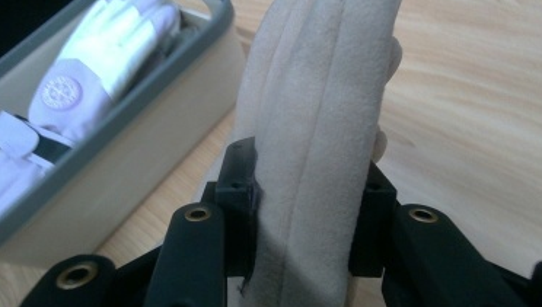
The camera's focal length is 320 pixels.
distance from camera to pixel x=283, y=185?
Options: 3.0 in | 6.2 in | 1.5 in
3.0 in
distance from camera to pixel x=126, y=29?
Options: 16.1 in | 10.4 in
10.4 in
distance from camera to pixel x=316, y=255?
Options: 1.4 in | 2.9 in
2.9 in
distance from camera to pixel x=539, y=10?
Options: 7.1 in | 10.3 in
10.3 in
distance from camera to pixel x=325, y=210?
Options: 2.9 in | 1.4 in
2.9 in
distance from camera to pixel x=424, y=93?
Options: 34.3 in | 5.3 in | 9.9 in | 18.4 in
9.9 in
